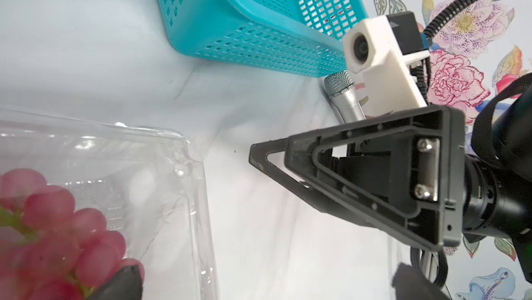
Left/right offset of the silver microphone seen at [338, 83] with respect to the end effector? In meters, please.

0.115 m to the right

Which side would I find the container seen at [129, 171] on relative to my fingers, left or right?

Left

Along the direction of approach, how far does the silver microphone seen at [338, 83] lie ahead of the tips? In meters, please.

Around 0.358 m

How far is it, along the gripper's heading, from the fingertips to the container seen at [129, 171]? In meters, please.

Around 0.088 m

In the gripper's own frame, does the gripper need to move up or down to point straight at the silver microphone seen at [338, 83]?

Down

